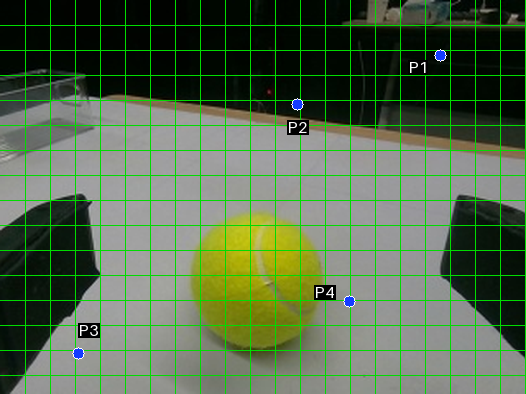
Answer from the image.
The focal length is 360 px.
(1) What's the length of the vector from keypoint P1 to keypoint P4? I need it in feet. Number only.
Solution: 5.2
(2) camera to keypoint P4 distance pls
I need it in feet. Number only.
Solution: 0.7
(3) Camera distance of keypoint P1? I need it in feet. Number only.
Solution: 4.9
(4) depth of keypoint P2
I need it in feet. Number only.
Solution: 6.3
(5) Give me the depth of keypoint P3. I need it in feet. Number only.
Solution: 0.6
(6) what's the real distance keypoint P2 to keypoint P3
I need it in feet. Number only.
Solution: 6.1
